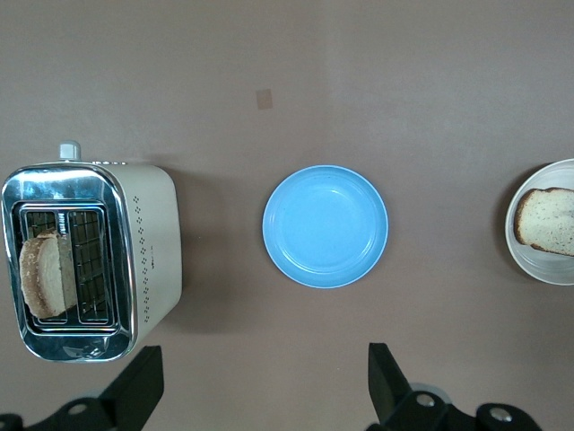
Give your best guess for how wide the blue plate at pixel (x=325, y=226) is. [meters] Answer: 0.201 m
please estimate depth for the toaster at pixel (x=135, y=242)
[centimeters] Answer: 42.6 cm
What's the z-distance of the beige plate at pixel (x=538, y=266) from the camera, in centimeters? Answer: 55.7 cm
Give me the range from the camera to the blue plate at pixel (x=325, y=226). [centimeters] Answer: 56.7 cm
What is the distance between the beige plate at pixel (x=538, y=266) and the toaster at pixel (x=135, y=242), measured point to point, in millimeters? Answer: 608 mm
